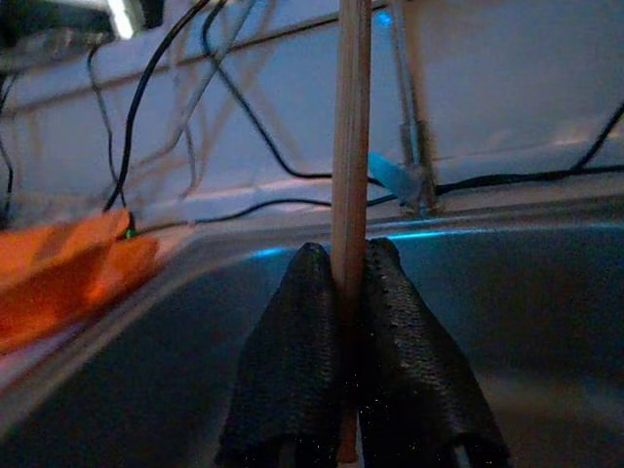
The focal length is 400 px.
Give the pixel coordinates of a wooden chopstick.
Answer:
(349, 146)

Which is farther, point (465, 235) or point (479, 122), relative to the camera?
point (479, 122)

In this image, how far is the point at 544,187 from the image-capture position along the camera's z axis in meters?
0.366

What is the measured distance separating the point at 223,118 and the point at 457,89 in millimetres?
253

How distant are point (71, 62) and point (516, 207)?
51.1 centimetres

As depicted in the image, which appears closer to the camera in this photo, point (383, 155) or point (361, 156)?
point (361, 156)

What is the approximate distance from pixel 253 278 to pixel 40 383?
19.1cm

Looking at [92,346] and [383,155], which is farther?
[383,155]

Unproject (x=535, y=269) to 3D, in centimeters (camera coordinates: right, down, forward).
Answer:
(18.6, 3.2, 32.2)

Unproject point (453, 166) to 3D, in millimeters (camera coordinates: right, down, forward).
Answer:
(149, -67, 407)

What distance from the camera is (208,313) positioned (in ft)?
1.254

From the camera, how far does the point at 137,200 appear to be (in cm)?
54.4

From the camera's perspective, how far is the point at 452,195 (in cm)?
40.0

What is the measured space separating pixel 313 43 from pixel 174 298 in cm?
28.0

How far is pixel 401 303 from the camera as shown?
7.0cm

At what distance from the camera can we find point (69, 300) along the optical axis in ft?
1.098

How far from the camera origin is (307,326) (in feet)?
0.213

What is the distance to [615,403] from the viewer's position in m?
0.320
